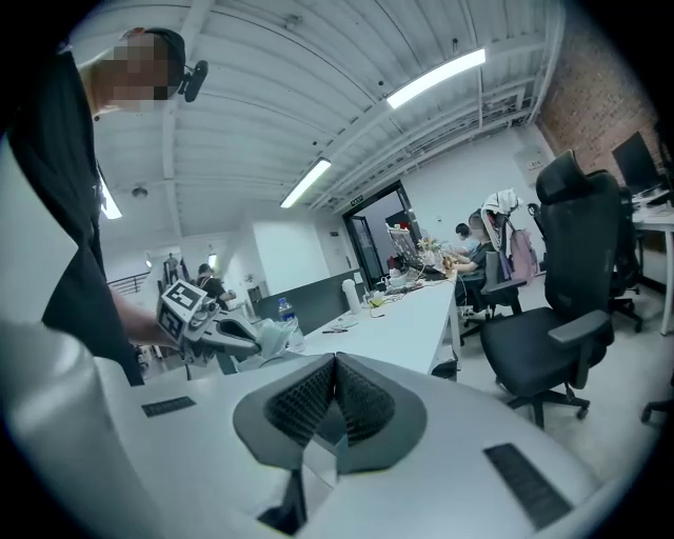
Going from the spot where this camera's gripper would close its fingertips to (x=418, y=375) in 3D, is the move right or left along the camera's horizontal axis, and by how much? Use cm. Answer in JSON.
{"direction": "right", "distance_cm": 5.3}

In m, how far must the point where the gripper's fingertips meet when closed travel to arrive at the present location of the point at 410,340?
0.430

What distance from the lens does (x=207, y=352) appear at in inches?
8.58

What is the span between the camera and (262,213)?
2.653m

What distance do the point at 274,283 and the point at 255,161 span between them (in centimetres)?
189.6

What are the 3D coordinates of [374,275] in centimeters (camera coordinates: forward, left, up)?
(410.4, -98.4, -9.7)

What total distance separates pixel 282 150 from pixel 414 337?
249.5cm

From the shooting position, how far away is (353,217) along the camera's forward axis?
409.2cm

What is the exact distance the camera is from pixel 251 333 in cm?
27.2

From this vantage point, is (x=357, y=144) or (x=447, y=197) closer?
(x=357, y=144)

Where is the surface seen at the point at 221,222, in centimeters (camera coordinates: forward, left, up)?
(280.6, 239.0, 101.9)

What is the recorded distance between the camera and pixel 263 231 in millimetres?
2613

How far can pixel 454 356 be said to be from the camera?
81.6 cm

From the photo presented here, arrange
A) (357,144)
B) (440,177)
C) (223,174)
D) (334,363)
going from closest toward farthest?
(334,363)
(223,174)
(357,144)
(440,177)

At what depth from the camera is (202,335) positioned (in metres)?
0.209

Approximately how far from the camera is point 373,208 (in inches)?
151.33

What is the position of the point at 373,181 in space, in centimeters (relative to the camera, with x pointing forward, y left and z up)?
(315.6, -79.6, 196.9)

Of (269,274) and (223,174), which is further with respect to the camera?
(269,274)

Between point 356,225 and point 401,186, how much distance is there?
4.856 feet

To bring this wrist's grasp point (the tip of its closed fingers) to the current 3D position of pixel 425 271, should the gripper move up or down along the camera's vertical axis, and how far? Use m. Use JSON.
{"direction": "up", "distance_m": 0.057}

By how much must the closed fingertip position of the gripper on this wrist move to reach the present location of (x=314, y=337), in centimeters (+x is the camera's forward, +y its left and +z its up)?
(60.1, 9.8, -25.5)

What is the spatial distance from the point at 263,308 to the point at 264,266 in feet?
6.928

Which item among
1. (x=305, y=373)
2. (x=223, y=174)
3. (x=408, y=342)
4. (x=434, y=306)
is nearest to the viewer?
(x=305, y=373)

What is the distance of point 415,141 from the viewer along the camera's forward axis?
2.149 meters

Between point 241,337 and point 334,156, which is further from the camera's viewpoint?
point 334,156

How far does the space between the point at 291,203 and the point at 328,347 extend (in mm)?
2476

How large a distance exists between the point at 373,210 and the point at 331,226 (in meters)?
1.171
